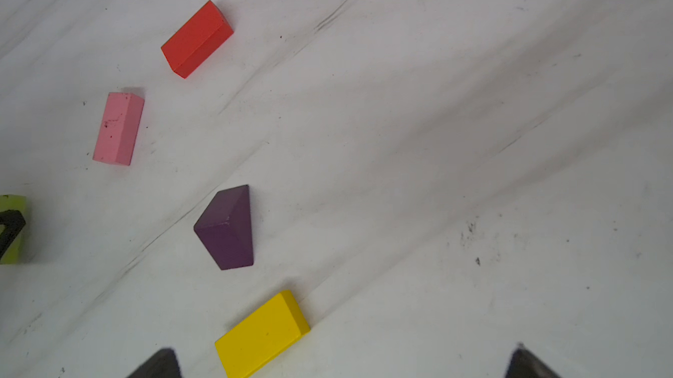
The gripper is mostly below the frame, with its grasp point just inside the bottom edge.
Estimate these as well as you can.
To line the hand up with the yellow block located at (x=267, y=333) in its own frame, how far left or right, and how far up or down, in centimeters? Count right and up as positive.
-5, -10
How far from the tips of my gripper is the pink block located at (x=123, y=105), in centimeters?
30
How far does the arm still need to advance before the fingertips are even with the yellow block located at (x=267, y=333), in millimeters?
93
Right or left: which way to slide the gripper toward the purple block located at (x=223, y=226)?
left
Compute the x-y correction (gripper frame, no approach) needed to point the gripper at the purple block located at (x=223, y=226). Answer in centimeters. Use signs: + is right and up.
-8, -4
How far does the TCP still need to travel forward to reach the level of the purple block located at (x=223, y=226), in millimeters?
130
